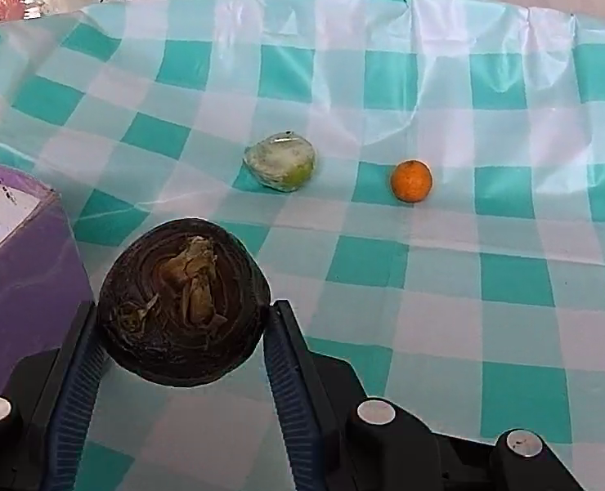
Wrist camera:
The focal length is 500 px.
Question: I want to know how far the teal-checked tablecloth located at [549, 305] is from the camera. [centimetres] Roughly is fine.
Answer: 33 centimetres

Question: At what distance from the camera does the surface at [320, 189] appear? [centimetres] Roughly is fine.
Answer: 47 centimetres

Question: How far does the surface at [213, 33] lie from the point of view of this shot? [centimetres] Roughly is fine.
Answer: 50 centimetres

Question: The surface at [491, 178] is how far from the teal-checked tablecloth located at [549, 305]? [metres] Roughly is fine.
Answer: 0.16 metres

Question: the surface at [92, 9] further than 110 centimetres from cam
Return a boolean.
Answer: False

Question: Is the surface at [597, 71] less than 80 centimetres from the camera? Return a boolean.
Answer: True

